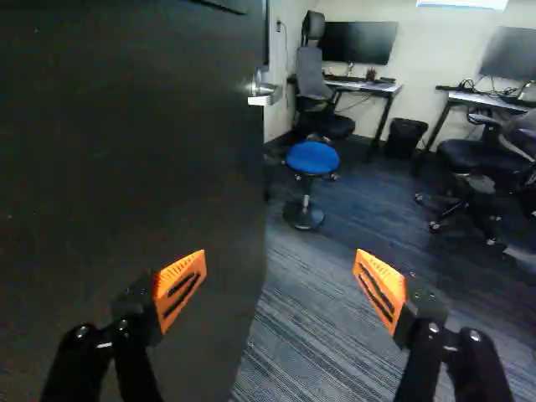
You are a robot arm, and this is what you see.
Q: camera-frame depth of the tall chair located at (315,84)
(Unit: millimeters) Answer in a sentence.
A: The estimated depth of the tall chair located at (315,84) from the camera is 1809 millimeters.
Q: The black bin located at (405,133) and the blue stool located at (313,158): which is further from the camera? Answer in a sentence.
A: Of the two, the black bin located at (405,133) and the blue stool located at (313,158), the farther is the black bin.
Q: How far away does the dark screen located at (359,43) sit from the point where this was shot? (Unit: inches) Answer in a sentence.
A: In camera coordinates, the dark screen located at (359,43) has a depth of 83.2 inches.
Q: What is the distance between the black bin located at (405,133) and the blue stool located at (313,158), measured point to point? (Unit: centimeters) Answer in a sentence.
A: Between the black bin located at (405,133) and the blue stool located at (313,158), the distance is 173.0 centimeters.
